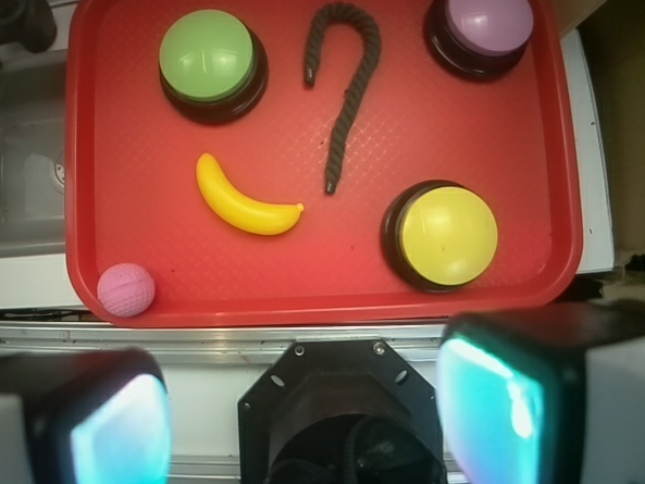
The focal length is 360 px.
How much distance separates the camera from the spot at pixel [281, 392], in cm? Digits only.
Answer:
28.0
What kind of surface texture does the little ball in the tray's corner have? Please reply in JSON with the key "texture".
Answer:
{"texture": "dimpled"}
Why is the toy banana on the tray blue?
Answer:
It isn't blue; it's yellow.
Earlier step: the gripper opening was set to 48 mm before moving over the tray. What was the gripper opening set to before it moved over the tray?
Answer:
48 mm
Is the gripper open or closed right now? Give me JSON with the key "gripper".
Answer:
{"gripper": "open"}
